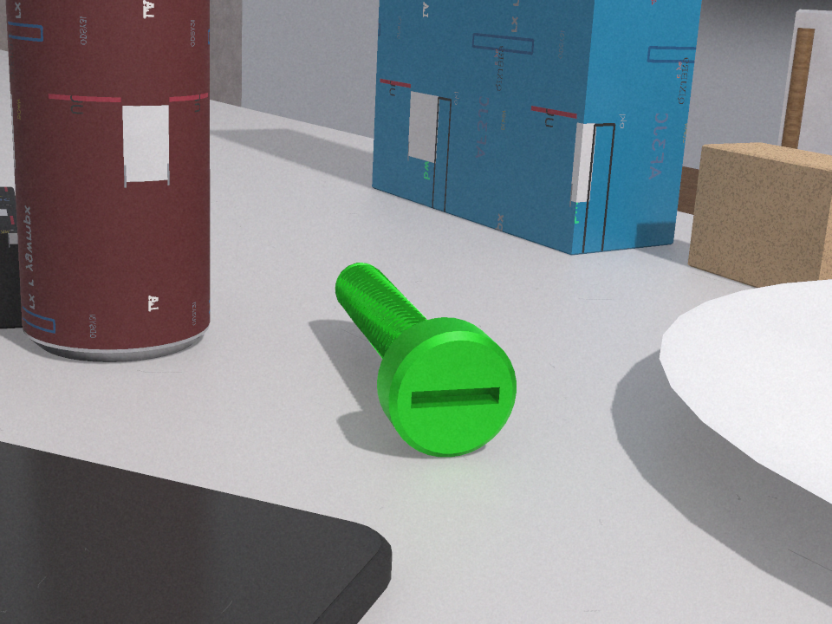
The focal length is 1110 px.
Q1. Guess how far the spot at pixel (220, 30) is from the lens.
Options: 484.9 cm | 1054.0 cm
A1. 484.9 cm

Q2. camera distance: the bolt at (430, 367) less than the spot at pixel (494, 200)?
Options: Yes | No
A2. Yes

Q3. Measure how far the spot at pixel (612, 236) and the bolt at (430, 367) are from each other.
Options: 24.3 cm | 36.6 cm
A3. 24.3 cm

